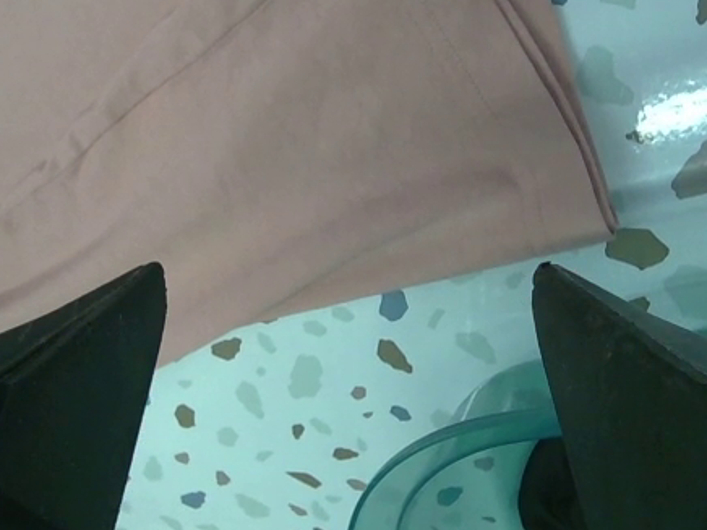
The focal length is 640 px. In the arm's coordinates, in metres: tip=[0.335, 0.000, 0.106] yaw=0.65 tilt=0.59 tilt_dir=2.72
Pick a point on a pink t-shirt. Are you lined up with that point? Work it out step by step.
Pink t-shirt: pixel (148, 47)
Going straight down, the gripper lands at: (430, 162)
Gap right in the image ≈ -0.113 m
Gap up in the image ≈ 0.038 m
Image right, in the arm's axes = (cos(yaw), sin(yaw)) = (cos(0.65), sin(0.65)) = (0.796, 0.605)
Image up, in the arm's axes = (-sin(yaw), cos(yaw)) = (-0.605, 0.796)
Move = gap right * image right + gap up * image up = -0.113 * (0.796, 0.605) + 0.038 * (-0.605, 0.796) = (-0.113, -0.038) m
New position = tip + move = (0.335, 0.000) + (-0.113, -0.038) = (0.222, -0.038) m
Distance to move = sqrt((-0.113)^2 + (-0.038)^2) = 0.119 m
Lined up (within 0.02 m)? 0.119 >= 0.02, so no
